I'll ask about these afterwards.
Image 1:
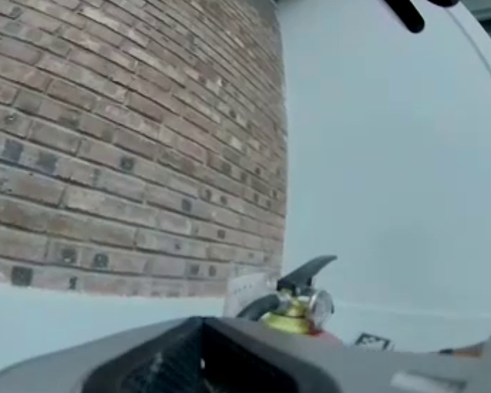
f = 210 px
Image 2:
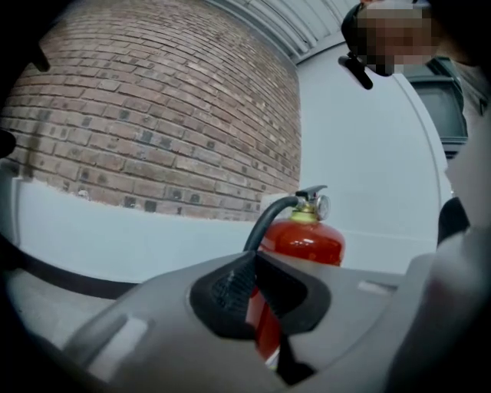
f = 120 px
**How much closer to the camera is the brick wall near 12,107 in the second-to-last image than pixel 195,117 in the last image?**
15.6 cm.

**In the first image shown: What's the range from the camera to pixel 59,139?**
32.9 cm.

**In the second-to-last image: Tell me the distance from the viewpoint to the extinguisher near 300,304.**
16.9 cm.

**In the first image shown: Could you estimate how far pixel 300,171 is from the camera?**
104.7 cm.

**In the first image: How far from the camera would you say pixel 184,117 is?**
60.8 cm.

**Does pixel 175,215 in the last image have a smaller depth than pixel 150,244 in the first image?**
Yes.

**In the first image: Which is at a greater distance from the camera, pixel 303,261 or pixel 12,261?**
Pixel 303,261.

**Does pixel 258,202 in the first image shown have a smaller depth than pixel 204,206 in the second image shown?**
No.

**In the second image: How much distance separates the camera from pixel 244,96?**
55.4 cm.

